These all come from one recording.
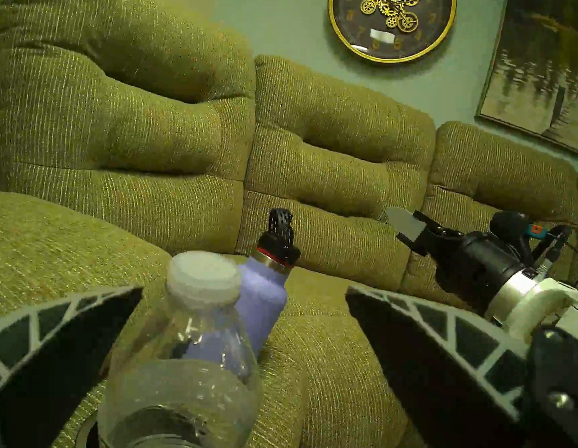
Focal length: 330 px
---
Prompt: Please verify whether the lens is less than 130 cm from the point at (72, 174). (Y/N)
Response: Y

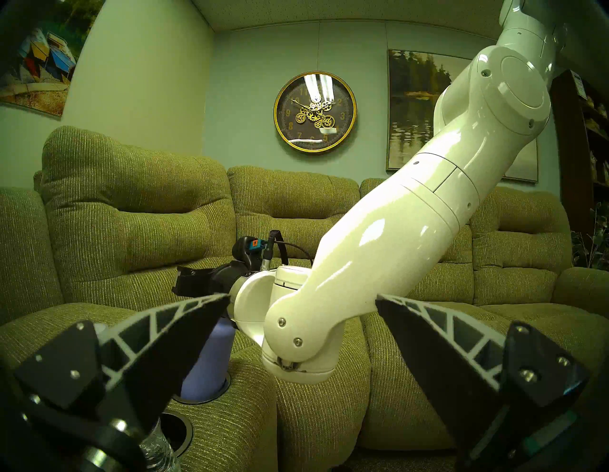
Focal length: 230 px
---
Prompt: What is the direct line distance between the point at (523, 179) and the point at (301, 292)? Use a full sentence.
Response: Between the point at (523, 179) and the point at (301, 292), the distance is 200.9 cm.

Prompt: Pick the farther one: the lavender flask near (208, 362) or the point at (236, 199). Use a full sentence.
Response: As for the lavender flask near (208, 362) and the point at (236, 199), the farther away is the point at (236, 199).

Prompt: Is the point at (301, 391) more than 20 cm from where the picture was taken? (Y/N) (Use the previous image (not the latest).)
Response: Y

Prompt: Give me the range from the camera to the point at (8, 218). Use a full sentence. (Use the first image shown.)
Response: The camera is separated from the point at (8, 218) by 31.8 cm.

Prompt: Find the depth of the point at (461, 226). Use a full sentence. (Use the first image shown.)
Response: Looking through the camera, the point at (461, 226) is about 114.6 cm away.

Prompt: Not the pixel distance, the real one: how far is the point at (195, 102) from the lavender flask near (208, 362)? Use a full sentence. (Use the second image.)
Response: A string stretched from the point at (195, 102) to the lavender flask near (208, 362) would measure 190.2 cm.

